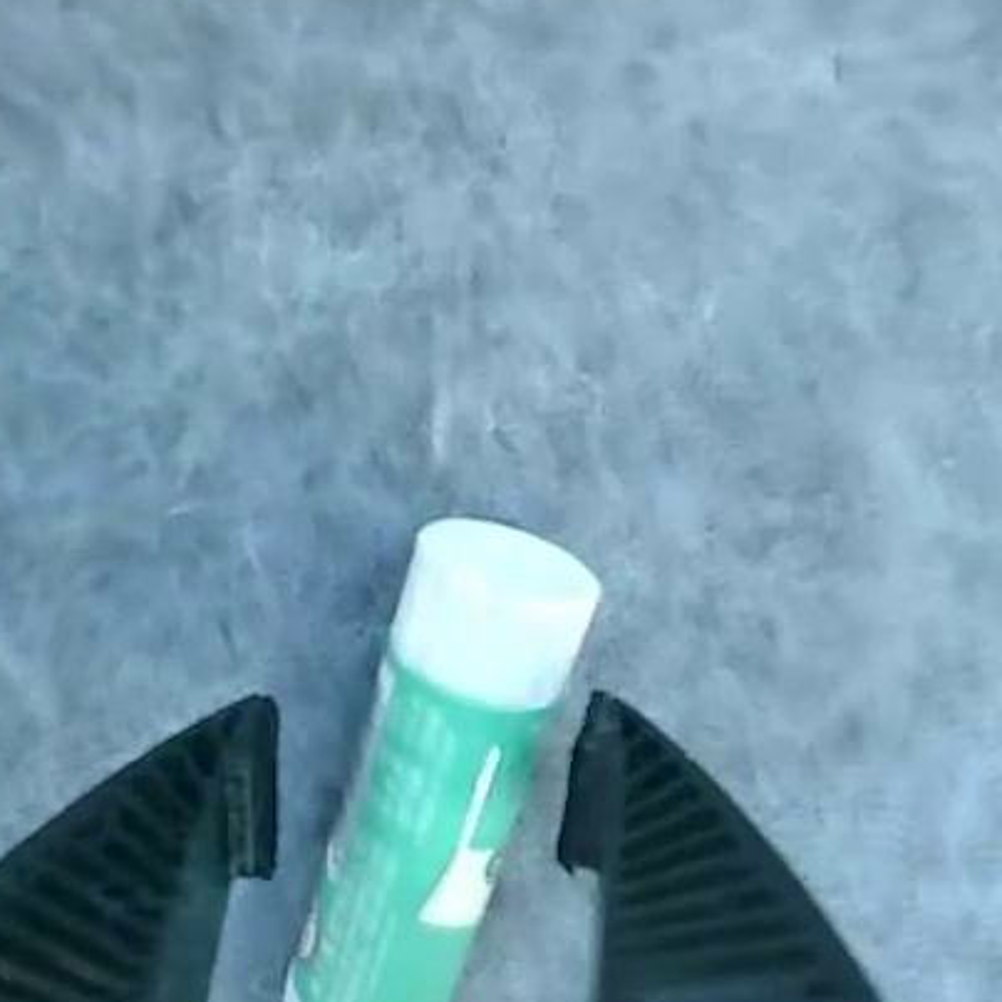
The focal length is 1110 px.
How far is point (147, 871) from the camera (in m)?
0.098
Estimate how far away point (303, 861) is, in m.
0.143
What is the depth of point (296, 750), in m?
0.137
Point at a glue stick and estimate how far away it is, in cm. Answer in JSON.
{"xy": [494, 611], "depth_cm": 11.0}
